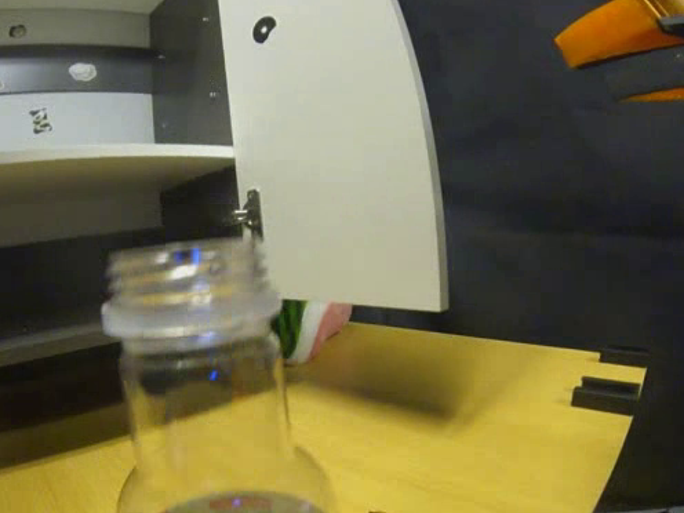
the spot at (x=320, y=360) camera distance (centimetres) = 62.3
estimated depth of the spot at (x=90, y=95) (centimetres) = 59.6
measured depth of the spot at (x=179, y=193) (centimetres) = 61.0
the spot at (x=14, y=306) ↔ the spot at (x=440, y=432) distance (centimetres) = 58.2
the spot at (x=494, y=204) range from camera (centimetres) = 89.8
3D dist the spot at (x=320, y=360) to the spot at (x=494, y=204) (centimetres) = 54.1
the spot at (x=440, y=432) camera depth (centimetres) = 38.8
